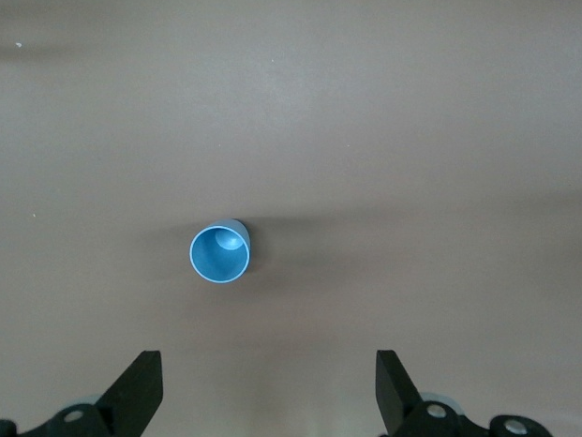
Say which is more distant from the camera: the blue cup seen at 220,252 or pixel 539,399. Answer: Pixel 539,399.
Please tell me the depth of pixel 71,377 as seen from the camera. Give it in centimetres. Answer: 62.8 centimetres.
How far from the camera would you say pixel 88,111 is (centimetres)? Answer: 52.2 centimetres.
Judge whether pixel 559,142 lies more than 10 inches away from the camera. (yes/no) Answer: Yes.
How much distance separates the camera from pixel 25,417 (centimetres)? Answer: 64.5 centimetres.
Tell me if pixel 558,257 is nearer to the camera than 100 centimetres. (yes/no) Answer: Yes.
